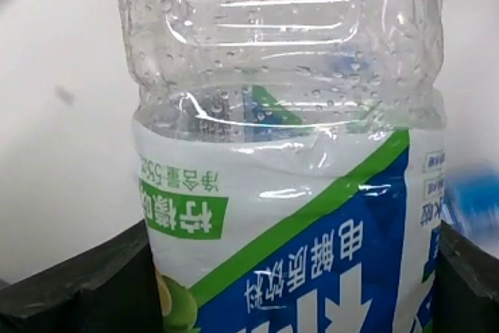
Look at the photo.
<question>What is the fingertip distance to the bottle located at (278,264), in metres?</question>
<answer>Around 0.062 m</answer>
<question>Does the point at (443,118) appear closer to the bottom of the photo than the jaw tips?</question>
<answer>No</answer>
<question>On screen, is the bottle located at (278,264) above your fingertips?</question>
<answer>No</answer>
